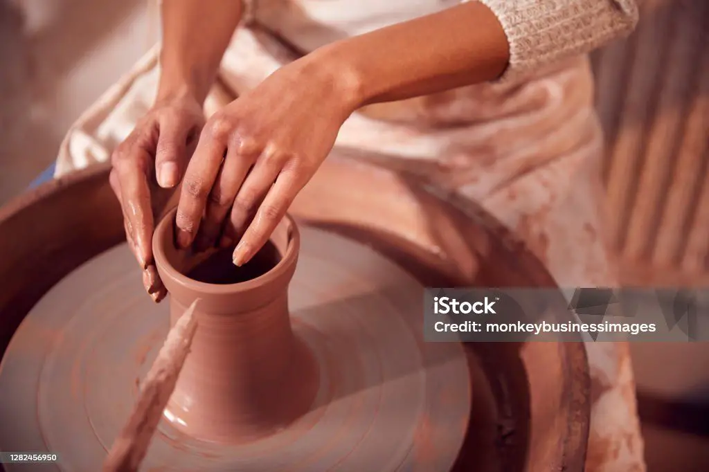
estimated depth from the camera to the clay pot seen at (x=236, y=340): 72.1 centimeters
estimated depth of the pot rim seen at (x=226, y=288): 69.0 centimeters
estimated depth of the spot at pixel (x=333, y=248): 90.6 centimeters
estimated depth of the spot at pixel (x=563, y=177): 95.5 centimeters
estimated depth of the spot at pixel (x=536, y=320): 80.8 centimeters
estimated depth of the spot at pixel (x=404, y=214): 94.4 centimeters
